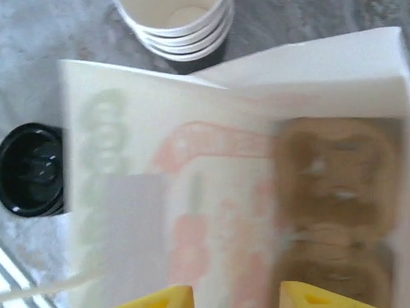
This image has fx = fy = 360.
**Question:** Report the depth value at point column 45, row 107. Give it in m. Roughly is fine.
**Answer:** The range from the camera to point column 45, row 107 is 0.44 meters.

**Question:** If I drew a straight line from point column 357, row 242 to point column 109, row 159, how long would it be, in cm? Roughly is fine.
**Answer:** The segment joining point column 357, row 242 and point column 109, row 159 has a length of 23 centimeters.

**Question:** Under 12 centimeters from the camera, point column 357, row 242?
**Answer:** no

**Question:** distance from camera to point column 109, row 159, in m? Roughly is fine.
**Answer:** From the viewpoint of this photo, point column 109, row 159 is 0.14 meters away.

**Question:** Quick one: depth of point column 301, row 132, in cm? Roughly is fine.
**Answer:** Point column 301, row 132 appears at a camera distance of 28 centimeters.

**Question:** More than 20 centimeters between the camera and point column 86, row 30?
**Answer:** yes

